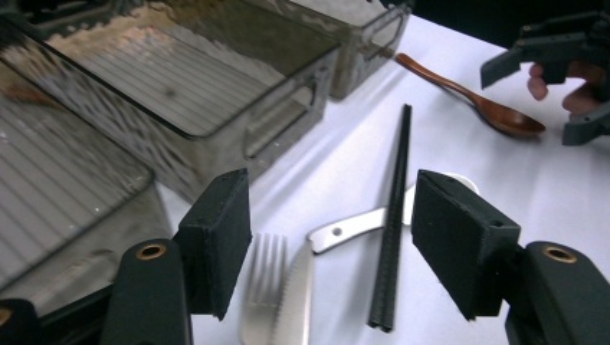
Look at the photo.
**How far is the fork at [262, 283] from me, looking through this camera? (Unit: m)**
Around 0.191 m.

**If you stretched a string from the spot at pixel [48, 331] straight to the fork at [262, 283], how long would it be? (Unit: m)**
The distance is about 0.143 m.

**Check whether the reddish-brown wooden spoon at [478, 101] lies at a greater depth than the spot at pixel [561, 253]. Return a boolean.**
true

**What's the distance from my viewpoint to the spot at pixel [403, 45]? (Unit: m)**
Looks like 0.419 m.

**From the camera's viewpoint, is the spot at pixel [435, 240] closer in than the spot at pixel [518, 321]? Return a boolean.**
false

